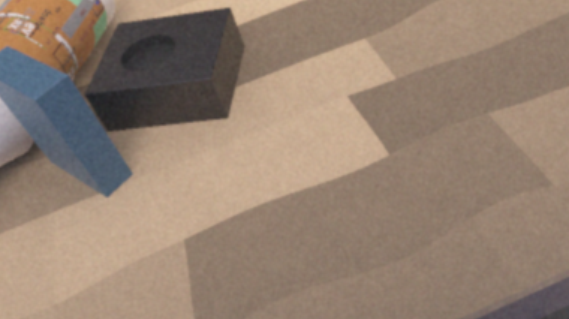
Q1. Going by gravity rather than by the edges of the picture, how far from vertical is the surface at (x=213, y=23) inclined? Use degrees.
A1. Around 90°

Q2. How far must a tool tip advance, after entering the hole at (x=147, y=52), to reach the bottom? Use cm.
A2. Around 0.7 centimeters

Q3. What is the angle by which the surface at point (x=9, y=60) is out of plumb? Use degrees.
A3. Around 90°

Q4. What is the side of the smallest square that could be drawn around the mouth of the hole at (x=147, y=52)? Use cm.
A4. Around 3.4 centimeters

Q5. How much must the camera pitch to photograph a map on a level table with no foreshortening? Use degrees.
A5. Around 45°

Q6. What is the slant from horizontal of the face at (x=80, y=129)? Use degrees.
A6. Around 90°

